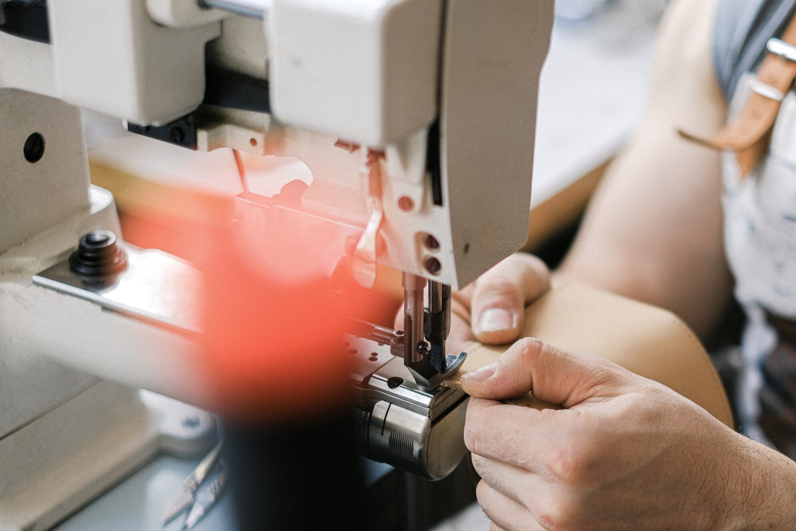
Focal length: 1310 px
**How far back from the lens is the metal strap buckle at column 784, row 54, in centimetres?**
about 72.6 cm

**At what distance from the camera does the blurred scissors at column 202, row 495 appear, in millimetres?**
about 604 mm

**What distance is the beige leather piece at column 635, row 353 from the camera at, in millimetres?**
about 608 mm

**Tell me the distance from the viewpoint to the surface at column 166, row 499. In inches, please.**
about 23.9 in

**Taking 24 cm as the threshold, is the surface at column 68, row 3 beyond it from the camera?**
yes

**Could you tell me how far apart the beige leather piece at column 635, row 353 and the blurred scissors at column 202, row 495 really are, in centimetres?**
about 21.0 cm

